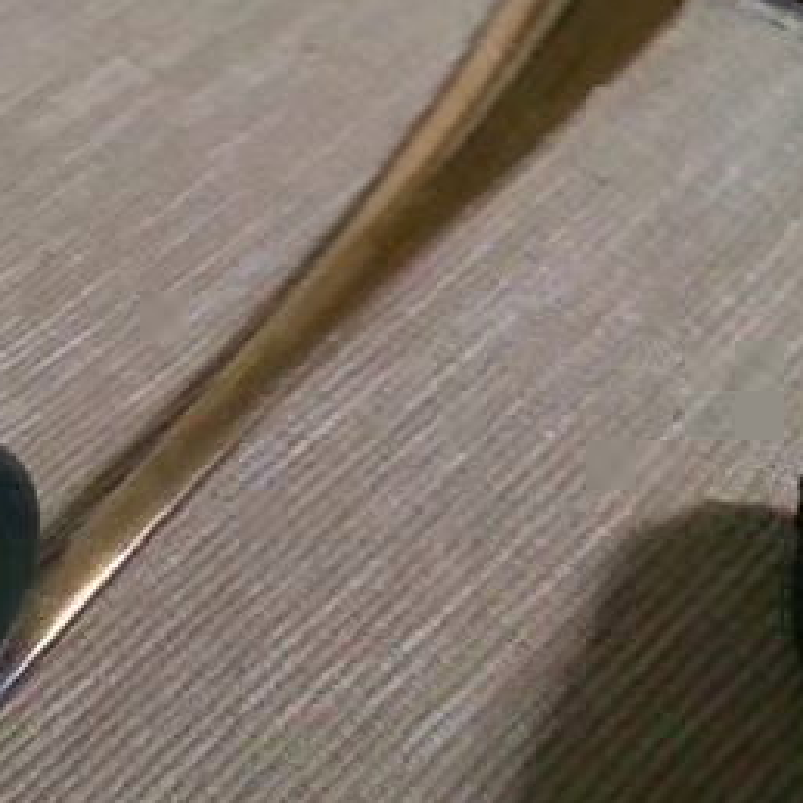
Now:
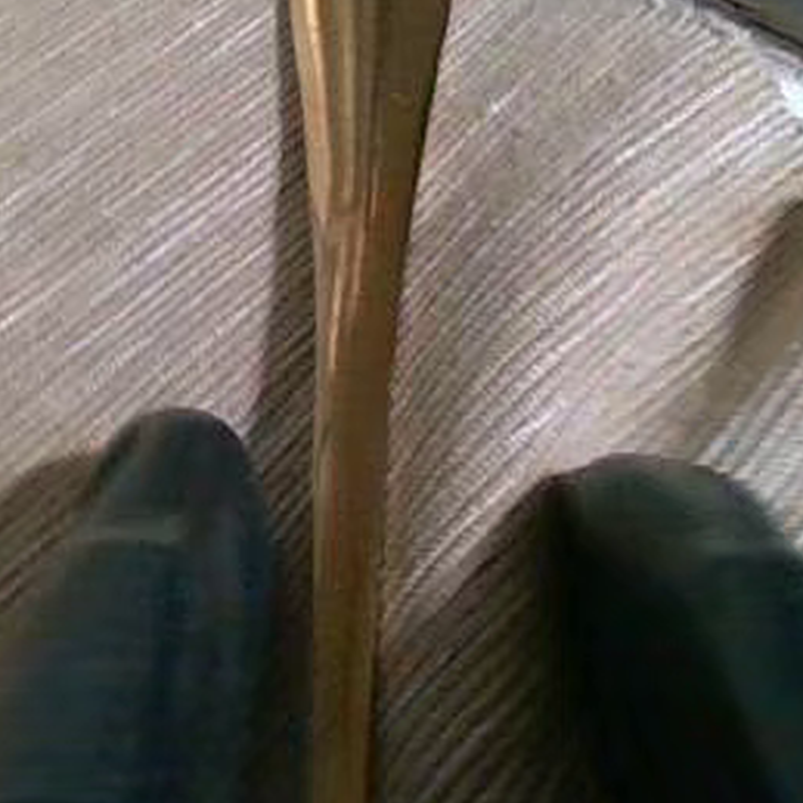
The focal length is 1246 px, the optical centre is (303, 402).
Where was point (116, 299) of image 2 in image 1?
[428, 401]
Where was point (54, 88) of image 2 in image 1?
[338, 181]
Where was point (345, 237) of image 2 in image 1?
moved
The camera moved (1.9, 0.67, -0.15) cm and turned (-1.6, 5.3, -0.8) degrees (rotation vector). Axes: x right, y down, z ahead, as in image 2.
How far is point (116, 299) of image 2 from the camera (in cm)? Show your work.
In image 1: (428, 401)
Lens distortion: small
Without the rotation = (428, 401) rotated by (1.6, -5.3, 0.8) degrees = (313, 367)
Disparity in x = 313 - 116 = 197 px
Pixels from centre = 313 - 303 = 10 px
Depth = (focal length · move right - pixels from centre · move ahead) / disparity = (1246 · 1.9 - 10 · (-0.15)) / 197 = (2367.4 - (-1.5)) / 197 = 2368.9 / 197 = 12.0 cm
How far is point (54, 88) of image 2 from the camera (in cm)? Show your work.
In image 1: (338, 181)
Lens distortion: small
Without the rotation = (338, 181) rotated by (1.6, -5.3, 0.8) degrees = (226, 144)
Disparity in x = 226 - 54 = 172 px
Pixels from centre = 226 - 303 = -77 px
Depth = (focal length · move right - pixels from centre · move ahead) / disparity = (1246 · 1.9 - (-77) · (-0.15)) / 172 = (2367.4 - 11.55) / 172 = 2355.85 / 172 = 13.7 cm
